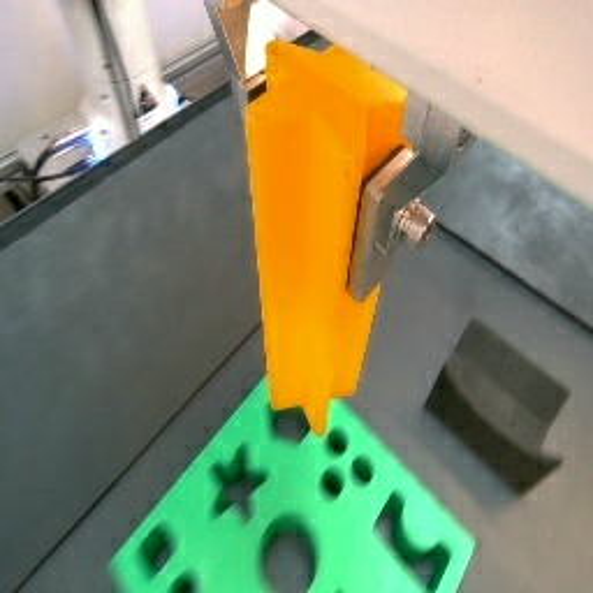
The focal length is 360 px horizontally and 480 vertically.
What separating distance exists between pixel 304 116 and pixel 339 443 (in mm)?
305

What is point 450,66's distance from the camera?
6.9 cm

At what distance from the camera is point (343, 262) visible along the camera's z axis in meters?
0.146

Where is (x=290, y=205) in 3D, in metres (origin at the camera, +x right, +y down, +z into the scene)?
(0.000, -0.029, 0.147)

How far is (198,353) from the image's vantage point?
17.26 inches

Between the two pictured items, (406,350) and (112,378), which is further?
(406,350)

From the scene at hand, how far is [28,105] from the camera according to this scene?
69.3cm

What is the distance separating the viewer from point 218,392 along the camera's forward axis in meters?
0.442

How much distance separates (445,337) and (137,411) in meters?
0.388

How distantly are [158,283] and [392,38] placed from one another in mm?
379

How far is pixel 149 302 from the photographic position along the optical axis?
0.406 m

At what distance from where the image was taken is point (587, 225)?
480 mm

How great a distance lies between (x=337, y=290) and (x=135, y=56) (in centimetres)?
48.7

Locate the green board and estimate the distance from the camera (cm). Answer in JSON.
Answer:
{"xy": [200, 552], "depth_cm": 31.6}

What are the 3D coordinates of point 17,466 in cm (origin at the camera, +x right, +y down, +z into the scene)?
(-25.7, 11.9, 34.0)

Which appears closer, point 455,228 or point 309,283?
point 309,283

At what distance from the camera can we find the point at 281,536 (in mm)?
362

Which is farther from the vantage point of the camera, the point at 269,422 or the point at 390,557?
the point at 269,422
